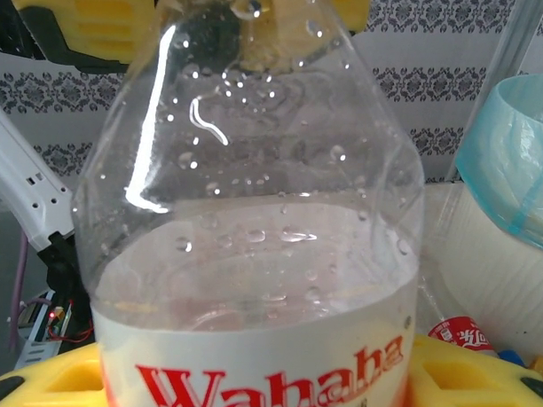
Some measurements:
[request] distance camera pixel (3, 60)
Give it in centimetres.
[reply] 56.8
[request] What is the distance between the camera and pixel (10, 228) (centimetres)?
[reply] 61.5
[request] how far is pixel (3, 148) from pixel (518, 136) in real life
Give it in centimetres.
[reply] 51.3
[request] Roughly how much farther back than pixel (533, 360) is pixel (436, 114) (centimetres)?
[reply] 36.4
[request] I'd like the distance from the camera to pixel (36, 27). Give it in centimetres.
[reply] 11.6
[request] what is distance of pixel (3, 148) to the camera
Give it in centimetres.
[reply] 36.3
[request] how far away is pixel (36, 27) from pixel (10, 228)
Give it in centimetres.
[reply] 64.0
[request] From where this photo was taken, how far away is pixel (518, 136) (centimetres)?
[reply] 32.3
